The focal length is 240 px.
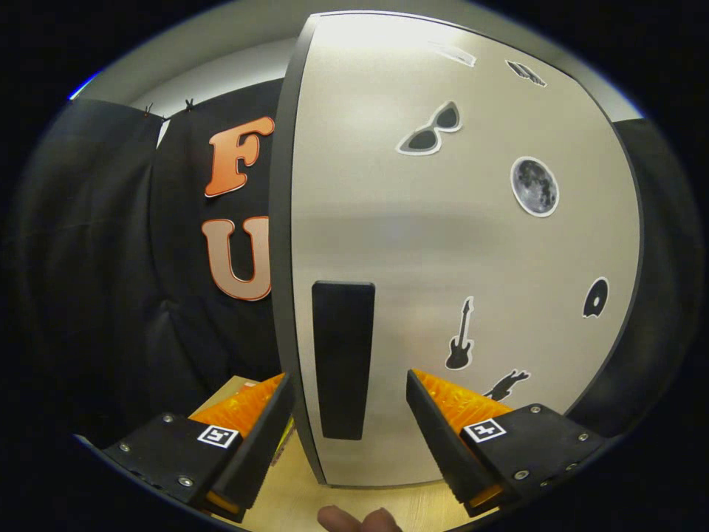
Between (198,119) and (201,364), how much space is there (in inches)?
45.73

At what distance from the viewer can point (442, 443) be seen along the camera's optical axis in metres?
0.07

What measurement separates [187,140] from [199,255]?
1.761 ft

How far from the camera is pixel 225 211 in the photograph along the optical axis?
67.7cm

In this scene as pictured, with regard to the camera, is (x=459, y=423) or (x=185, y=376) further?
(x=185, y=376)

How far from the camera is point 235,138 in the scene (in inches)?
24.80

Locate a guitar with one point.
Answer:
(461, 335)

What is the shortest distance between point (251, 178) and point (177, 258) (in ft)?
1.43

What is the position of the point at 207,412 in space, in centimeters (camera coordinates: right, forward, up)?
(-6.9, 7.7, -7.8)

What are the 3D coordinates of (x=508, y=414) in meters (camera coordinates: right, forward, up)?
(0.063, 0.064, -0.068)

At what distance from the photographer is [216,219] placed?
68.3cm

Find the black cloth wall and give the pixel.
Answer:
(111, 281)

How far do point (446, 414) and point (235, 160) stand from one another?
0.85m

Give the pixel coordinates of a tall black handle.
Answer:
(343,359)

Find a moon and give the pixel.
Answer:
(535, 185)

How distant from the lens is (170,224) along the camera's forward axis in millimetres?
697

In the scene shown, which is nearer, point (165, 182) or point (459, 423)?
point (459, 423)

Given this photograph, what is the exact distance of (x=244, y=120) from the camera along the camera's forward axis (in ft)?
2.04

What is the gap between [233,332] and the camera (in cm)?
74.9

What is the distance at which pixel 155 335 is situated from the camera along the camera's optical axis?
2.241 ft

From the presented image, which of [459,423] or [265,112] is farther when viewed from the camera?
[265,112]
